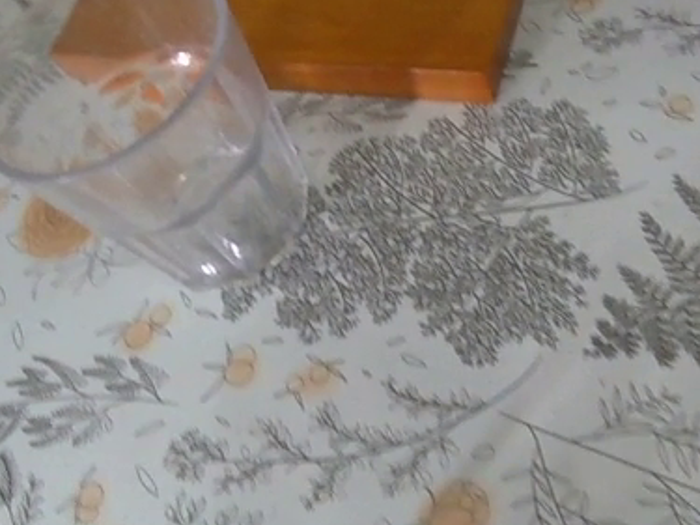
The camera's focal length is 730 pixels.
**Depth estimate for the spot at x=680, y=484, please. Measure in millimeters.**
About 198 millimeters.

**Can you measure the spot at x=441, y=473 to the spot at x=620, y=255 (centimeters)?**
Just about 9.3 centimeters.

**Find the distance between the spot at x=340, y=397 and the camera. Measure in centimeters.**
It's 24.4 centimeters away.

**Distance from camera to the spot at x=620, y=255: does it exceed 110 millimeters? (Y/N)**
Y

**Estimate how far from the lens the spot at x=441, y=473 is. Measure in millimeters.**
It's 221 millimeters away.

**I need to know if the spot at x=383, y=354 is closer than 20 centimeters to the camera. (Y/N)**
N

